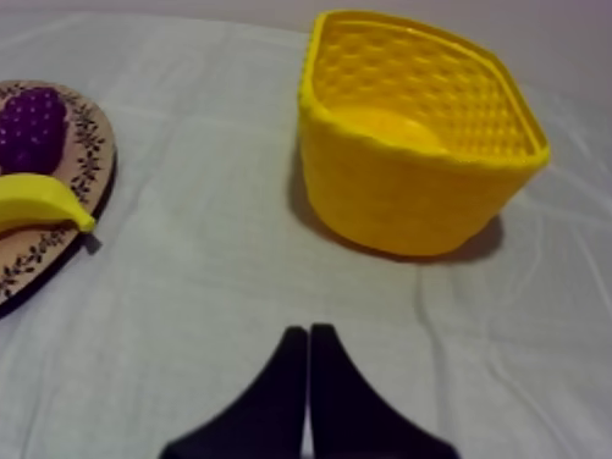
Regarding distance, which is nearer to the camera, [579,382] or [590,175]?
[579,382]

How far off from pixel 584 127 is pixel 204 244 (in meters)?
0.522

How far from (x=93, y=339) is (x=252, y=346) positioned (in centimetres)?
9.8

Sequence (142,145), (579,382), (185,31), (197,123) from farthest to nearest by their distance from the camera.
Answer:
1. (185,31)
2. (197,123)
3. (142,145)
4. (579,382)

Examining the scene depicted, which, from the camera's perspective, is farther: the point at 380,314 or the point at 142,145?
the point at 142,145

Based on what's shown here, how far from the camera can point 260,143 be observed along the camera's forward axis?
41.6cm

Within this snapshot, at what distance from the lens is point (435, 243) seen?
333mm

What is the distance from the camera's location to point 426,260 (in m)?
0.352

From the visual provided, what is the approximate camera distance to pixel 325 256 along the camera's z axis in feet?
1.110

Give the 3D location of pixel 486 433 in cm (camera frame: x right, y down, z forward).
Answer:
(11.1, 12.7, 25.9)

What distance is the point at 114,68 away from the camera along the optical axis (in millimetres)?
469

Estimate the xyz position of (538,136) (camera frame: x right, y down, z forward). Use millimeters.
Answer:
(170, -69, 315)

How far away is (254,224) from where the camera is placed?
1.145 feet

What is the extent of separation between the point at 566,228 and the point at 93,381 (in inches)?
16.25

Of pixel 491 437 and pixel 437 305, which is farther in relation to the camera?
pixel 437 305

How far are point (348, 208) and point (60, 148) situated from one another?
0.782 feet

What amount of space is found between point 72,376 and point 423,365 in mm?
216

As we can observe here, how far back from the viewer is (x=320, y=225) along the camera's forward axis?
0.360 metres

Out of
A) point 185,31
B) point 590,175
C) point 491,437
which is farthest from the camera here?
point 185,31

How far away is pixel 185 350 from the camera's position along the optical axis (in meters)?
0.270

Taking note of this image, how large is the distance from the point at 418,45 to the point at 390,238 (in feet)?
0.688

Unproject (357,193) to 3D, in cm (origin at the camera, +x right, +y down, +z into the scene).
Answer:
(3.3, -2.3, 30.2)

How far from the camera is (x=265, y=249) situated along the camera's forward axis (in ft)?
1.095
